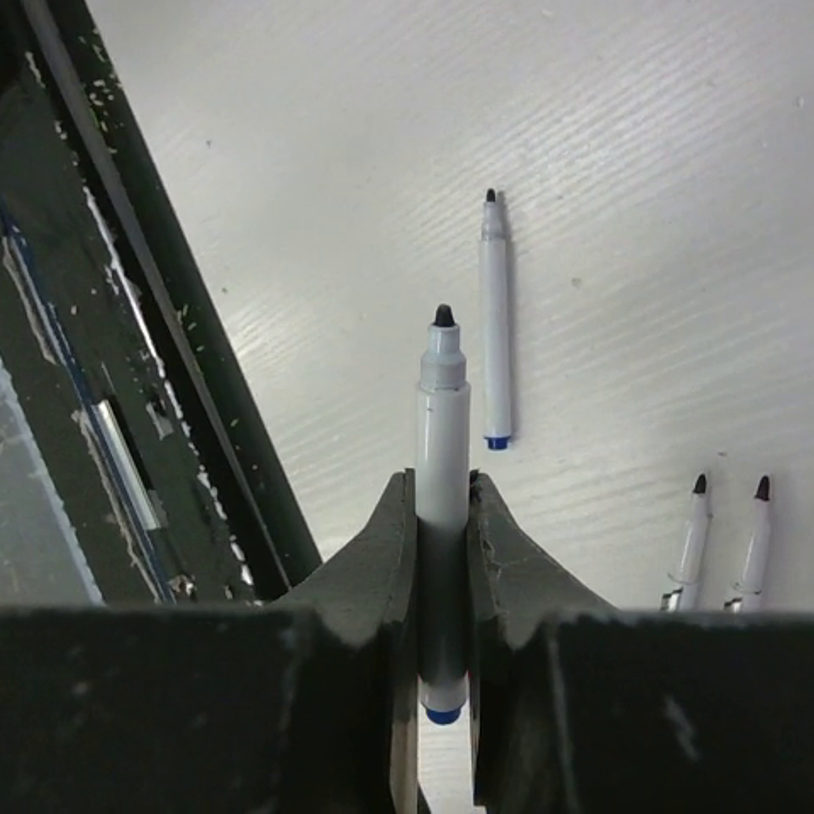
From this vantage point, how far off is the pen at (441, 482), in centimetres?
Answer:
Approximately 10.8 centimetres
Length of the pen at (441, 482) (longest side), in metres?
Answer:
Approximately 0.072 metres
